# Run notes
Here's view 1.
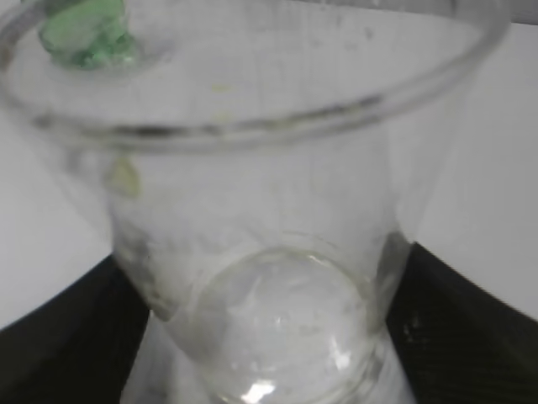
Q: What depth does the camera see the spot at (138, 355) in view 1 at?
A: about 11.9 centimeters
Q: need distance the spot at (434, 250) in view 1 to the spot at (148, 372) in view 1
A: about 9.6 centimeters
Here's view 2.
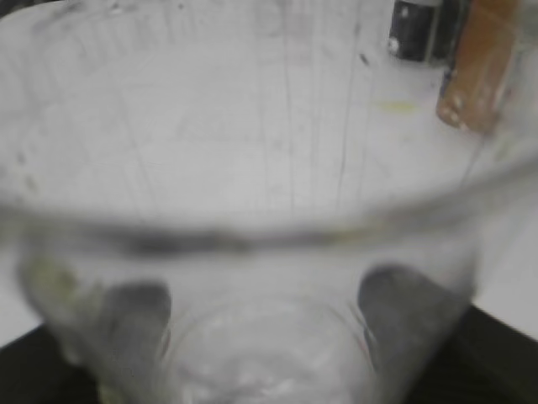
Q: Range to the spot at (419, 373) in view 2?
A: about 8.0 centimeters
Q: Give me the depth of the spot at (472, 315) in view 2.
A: about 8.0 centimeters
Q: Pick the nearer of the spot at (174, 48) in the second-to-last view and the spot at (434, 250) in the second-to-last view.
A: the spot at (434, 250) in the second-to-last view
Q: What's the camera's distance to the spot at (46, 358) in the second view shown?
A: about 6.5 centimeters
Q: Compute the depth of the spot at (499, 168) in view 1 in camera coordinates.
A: about 16.5 centimeters
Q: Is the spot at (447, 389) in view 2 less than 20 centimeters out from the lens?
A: yes
